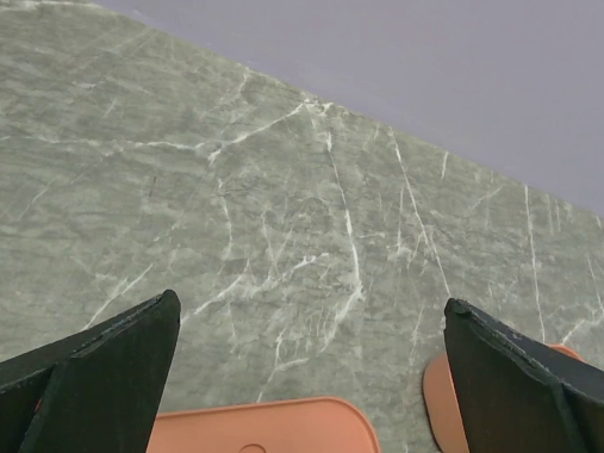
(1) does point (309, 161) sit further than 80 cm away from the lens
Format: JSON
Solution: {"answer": false}
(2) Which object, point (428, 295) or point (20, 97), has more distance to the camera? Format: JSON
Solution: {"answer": "point (428, 295)"}
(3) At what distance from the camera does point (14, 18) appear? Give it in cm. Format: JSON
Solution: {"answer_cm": 43.1}
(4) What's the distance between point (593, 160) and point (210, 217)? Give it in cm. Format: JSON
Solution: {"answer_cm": 56.1}
